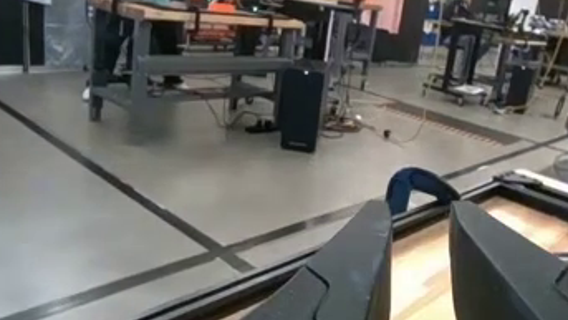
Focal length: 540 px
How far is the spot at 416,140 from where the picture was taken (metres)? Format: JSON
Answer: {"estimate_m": 4.55}
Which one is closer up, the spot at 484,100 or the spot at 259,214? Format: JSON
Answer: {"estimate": "spot at 259,214"}
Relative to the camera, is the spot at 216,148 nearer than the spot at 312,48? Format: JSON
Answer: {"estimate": true}
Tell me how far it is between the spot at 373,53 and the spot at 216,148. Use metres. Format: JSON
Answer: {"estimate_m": 2.71}
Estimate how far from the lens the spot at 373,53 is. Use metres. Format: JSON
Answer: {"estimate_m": 5.85}
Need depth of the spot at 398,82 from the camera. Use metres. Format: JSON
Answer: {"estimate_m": 5.93}
